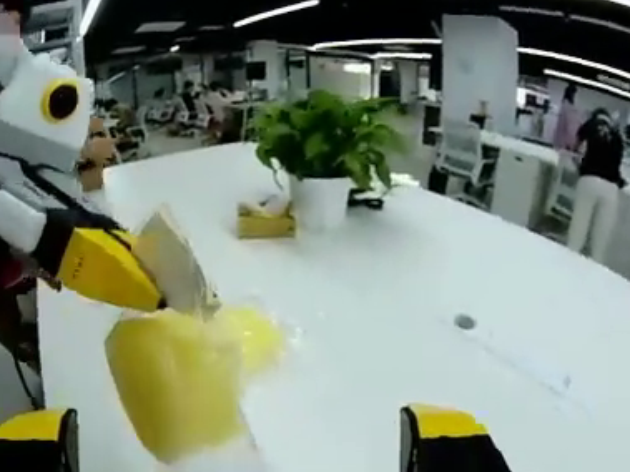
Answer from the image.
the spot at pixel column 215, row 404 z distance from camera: 0.5 ft
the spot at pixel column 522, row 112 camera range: 15.1 ft
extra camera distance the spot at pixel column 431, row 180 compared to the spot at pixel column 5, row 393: 11.1 ft
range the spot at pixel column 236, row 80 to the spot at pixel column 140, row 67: 5.7 ft
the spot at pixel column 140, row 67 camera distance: 16.7 ft
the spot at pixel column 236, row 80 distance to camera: 18.6 ft
